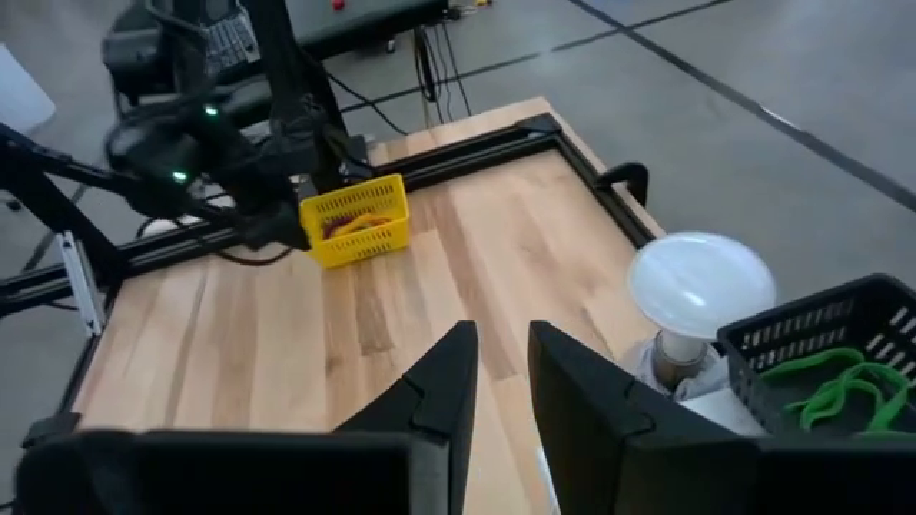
Should you shift left or right to be lined up with the black basket at (x=856, y=315)?
right
how far forward must the claw go to be level with the black basket at (x=856, y=315)
around 0.161 meters
